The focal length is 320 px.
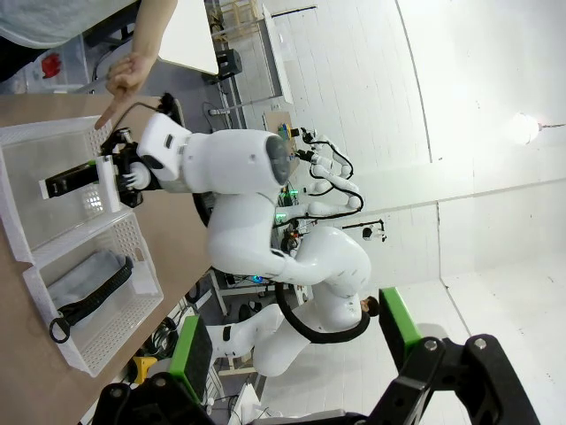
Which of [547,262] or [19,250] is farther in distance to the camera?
[547,262]

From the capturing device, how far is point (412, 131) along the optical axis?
324.3cm

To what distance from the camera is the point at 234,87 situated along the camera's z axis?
3584mm

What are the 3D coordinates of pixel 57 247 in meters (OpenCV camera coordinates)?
(-0.372, 0.047, 0.455)

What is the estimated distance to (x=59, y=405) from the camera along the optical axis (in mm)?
412

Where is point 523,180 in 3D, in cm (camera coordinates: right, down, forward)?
(295.3, -47.2, 303.5)

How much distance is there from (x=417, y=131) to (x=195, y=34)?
2.801 metres

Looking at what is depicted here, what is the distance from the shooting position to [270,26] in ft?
8.911

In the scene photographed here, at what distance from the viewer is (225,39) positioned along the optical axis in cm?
341.9

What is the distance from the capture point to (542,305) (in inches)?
99.24

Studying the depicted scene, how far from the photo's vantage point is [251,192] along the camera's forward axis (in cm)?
45.4

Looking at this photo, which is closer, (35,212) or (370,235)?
(35,212)

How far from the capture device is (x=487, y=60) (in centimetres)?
274.0

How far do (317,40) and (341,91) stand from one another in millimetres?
650

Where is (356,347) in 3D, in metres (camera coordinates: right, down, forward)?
(0.839, 1.345, 3.128)

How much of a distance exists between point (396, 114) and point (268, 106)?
1.465 metres

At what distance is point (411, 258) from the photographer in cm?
368.4

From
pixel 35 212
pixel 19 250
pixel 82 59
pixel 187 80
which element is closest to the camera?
pixel 19 250

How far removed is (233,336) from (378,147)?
9.812 feet

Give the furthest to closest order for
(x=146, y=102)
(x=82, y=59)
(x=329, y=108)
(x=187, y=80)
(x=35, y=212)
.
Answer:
(x=329, y=108)
(x=187, y=80)
(x=82, y=59)
(x=146, y=102)
(x=35, y=212)

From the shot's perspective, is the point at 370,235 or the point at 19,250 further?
the point at 370,235

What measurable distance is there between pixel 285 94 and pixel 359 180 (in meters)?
1.314

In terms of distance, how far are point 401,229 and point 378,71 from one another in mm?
1838
